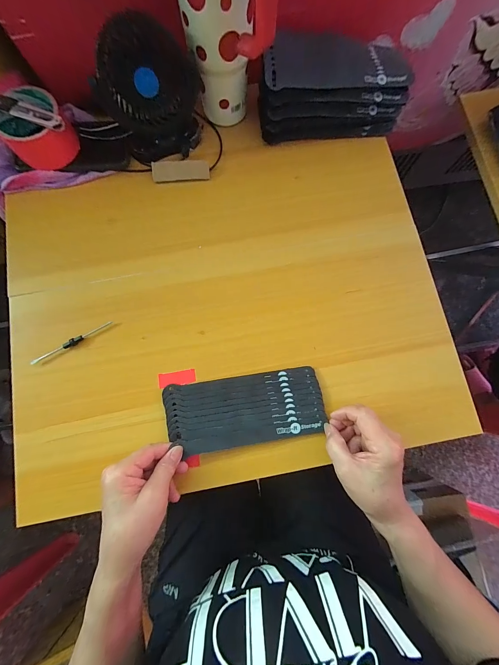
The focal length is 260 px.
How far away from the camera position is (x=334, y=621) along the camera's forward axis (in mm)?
221

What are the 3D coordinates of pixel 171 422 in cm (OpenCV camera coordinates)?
(-9.9, 11.5, 33.1)

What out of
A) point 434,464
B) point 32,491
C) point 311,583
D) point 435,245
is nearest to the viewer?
point 311,583

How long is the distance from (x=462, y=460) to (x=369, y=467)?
0.889 meters

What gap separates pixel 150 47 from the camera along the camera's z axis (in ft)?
1.044

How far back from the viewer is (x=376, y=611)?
0.227 m

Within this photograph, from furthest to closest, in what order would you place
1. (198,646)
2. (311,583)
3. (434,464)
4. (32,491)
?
(434,464)
(32,491)
(311,583)
(198,646)

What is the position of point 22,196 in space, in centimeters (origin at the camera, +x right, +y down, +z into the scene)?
(-34.0, -20.4, 39.1)

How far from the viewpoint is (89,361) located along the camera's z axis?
35.7 centimetres

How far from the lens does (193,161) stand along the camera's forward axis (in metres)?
0.395

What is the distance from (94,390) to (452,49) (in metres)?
0.786

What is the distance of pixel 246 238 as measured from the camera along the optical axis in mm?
391

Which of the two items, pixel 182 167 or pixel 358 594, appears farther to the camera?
pixel 182 167

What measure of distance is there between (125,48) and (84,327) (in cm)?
34.4

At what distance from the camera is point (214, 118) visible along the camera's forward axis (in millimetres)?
405

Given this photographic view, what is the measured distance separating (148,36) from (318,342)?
0.426 metres

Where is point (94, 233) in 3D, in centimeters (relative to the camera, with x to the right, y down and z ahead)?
(-23.3, -14.9, 39.3)

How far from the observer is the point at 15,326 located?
0.366 metres

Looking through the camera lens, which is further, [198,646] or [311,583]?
[311,583]

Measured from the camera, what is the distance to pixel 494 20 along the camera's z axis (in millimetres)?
399

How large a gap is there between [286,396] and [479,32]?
2.122 feet

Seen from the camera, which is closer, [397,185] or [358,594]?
[358,594]

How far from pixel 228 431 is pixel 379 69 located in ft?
1.705
